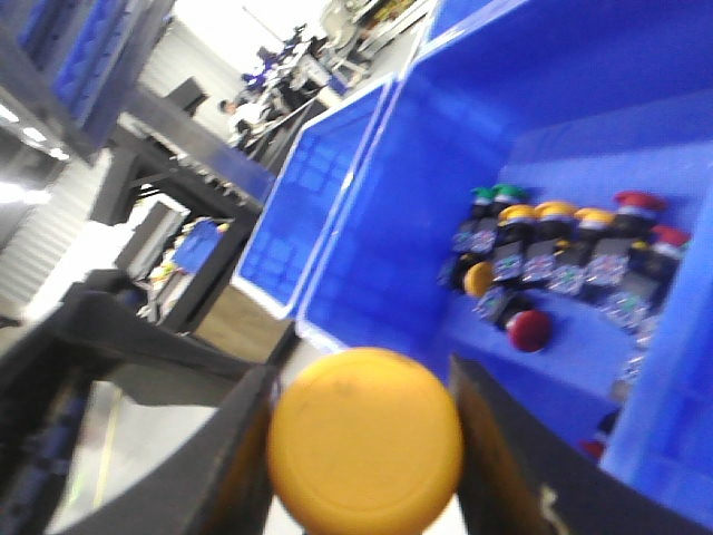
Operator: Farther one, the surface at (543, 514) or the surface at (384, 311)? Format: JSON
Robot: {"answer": "surface at (384, 311)"}
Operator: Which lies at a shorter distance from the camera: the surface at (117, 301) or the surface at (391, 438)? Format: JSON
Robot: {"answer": "surface at (391, 438)"}
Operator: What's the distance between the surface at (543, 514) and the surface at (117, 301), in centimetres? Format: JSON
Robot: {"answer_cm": 17}
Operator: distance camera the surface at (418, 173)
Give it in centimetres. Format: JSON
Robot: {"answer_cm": 63}
